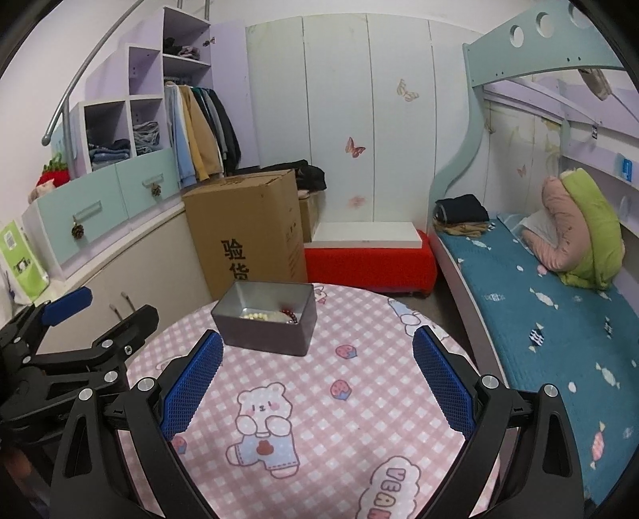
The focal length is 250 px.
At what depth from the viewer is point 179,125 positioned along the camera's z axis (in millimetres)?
932

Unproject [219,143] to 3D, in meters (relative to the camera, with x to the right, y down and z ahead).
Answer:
(-0.553, -0.709, 1.234)

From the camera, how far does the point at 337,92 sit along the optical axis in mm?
1243

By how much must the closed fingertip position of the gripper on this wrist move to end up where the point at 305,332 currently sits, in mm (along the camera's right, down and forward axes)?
(-14, 59, 215)

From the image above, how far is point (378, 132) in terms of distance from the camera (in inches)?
52.76

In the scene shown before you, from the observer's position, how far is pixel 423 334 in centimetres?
9.9

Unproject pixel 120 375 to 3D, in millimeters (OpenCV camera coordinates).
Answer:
(-84, 48, 74)

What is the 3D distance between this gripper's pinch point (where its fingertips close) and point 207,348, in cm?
5.9

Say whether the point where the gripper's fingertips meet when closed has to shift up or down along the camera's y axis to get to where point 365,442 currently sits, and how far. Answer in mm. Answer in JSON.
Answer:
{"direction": "down", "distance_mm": 166}

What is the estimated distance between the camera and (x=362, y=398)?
11.06 inches

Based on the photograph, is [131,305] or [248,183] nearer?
[131,305]

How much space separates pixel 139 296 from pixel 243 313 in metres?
0.621

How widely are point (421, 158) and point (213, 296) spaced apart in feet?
4.925

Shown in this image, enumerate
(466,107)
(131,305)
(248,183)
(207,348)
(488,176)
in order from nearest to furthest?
1. (207,348)
2. (131,305)
3. (248,183)
4. (466,107)
5. (488,176)

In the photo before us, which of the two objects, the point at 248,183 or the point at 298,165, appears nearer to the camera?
the point at 248,183

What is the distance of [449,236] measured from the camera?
4.202 ft

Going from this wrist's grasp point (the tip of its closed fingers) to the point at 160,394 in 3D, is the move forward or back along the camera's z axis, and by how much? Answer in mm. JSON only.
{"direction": "back", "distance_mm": 66}

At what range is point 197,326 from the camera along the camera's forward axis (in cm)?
42.3

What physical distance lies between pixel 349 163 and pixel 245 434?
5.041ft

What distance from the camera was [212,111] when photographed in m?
1.147

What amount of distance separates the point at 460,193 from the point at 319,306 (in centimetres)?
147.4

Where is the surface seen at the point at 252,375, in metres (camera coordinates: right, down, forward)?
(-0.091, 0.160, 0.326)

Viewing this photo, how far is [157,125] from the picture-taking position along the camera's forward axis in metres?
0.905

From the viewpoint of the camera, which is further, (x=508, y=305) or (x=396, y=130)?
(x=396, y=130)

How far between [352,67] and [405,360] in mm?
1577

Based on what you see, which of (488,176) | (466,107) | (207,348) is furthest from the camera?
(488,176)

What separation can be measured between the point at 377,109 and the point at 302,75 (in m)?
0.515
